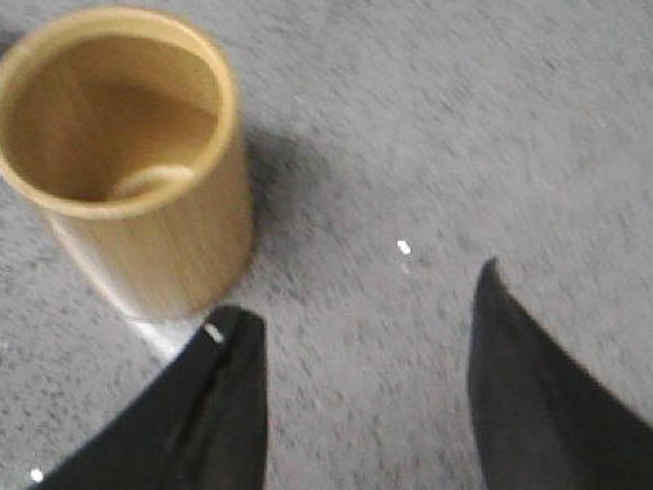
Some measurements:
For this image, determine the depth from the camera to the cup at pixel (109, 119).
33.9 centimetres.
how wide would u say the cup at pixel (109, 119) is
7.7 centimetres.
